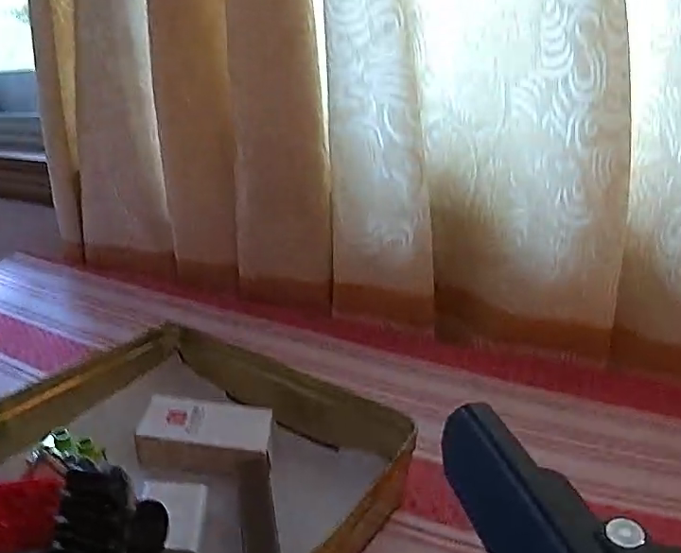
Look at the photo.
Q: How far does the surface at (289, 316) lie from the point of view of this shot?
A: I'd say 20.9 in.
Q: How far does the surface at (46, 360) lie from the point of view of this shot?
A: I'd say 16.5 in.
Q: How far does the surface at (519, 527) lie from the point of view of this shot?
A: I'd say 3.5 in.
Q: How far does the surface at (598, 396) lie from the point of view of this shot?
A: I'd say 17.2 in.
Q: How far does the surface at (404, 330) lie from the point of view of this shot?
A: I'd say 20.3 in.
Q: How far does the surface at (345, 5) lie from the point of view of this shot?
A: I'd say 15.7 in.
